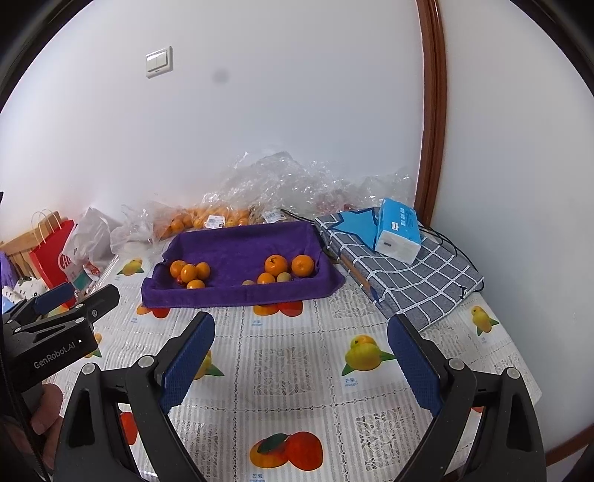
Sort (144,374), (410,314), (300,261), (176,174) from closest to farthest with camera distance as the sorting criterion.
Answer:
(144,374)
(410,314)
(300,261)
(176,174)

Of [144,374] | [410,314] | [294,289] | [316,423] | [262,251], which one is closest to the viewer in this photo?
[144,374]

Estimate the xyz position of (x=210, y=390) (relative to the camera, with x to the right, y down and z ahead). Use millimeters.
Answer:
(-121, 184, 248)

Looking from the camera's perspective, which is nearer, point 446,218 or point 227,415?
point 227,415

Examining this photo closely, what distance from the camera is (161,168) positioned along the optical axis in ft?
1.902

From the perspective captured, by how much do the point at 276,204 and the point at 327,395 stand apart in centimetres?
46.6

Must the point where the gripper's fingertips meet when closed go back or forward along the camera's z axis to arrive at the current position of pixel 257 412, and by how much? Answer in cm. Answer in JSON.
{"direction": "forward", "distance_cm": 10.0}

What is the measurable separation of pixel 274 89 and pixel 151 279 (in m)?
0.553

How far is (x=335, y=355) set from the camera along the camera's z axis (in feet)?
0.981

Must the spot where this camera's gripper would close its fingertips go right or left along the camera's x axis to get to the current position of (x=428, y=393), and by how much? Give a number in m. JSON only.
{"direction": "right", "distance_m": 0.048}

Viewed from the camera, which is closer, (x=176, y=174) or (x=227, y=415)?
(x=227, y=415)

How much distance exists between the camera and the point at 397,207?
486 mm

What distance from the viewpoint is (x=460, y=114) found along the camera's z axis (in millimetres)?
430

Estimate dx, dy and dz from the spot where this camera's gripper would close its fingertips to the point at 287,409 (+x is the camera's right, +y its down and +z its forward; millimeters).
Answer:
(-18, 156, 104)

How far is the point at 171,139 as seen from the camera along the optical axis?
0.537 m

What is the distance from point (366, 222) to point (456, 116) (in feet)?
1.410

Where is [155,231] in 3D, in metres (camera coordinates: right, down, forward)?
(-0.370, -0.054, 0.495)

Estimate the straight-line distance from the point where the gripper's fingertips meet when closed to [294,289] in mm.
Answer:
247

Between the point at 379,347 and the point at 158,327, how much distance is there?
1.207 ft

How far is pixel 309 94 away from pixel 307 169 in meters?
0.220

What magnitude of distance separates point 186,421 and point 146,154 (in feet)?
2.330

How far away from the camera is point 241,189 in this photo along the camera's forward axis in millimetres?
615

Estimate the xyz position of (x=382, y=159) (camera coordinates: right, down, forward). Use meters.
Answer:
(0.249, -0.286, 0.627)

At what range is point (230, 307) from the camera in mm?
375

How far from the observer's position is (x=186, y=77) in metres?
0.439

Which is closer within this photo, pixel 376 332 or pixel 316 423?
pixel 316 423

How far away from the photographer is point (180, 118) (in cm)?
50.9
